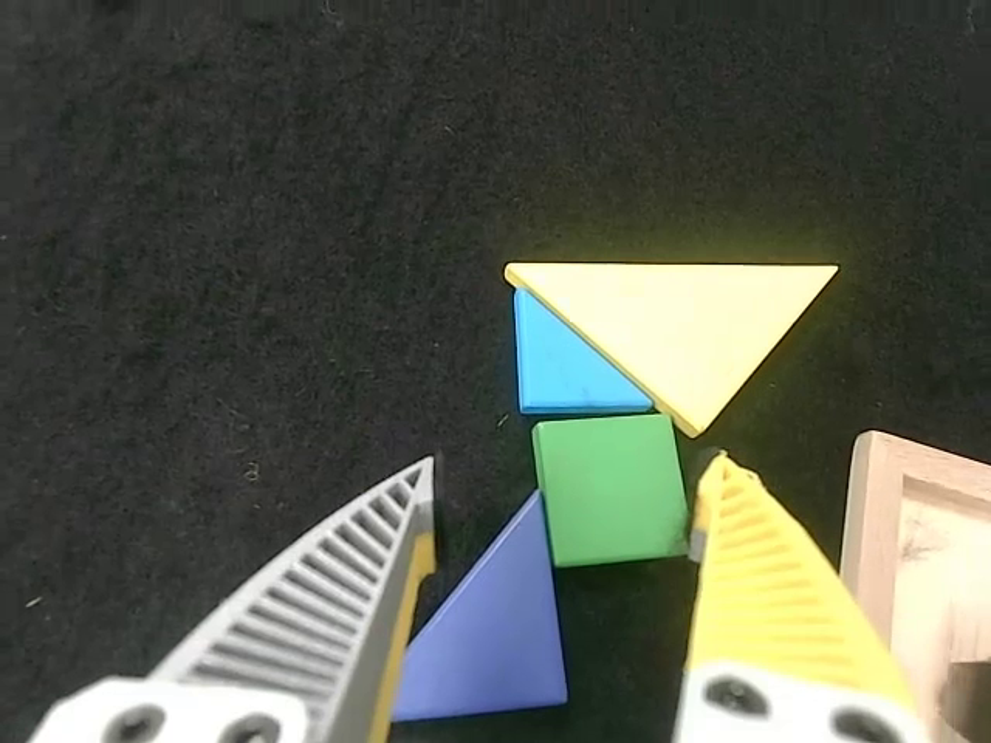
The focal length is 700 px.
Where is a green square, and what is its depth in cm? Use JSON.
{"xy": [610, 489], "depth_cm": 17.3}
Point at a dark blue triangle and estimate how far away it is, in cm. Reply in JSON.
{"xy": [488, 635], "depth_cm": 15.8}
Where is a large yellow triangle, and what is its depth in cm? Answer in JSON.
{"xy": [682, 324], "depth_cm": 19.2}
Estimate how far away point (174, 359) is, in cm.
18.3
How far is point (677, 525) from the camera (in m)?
0.172
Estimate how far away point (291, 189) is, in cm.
20.4
